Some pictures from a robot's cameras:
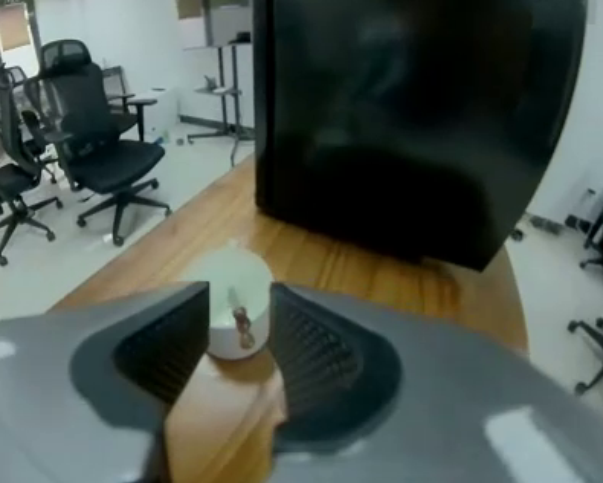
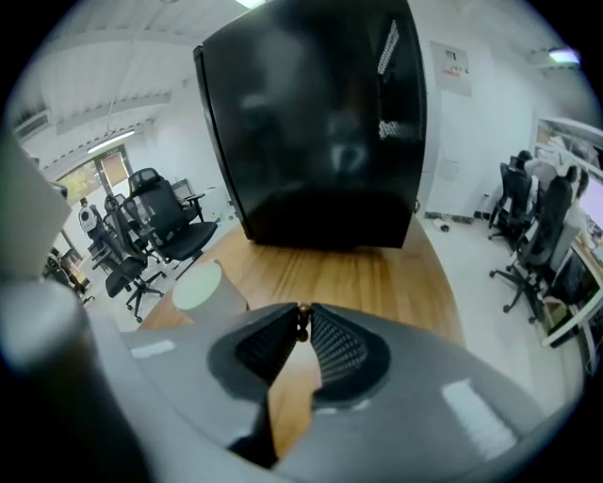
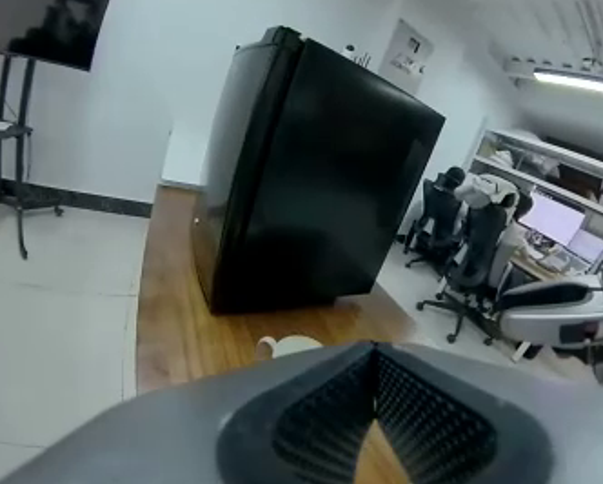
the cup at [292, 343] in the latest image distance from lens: 0.387 m
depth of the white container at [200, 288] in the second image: 0.155 m
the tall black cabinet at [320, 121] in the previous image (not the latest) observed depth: 0.164 m
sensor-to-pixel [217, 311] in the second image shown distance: 0.160 m
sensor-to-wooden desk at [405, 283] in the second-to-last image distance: 0.211 m
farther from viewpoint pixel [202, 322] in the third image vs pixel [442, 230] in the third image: pixel [442, 230] in the third image
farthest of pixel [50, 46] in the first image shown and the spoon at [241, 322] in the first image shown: pixel [50, 46] in the first image shown
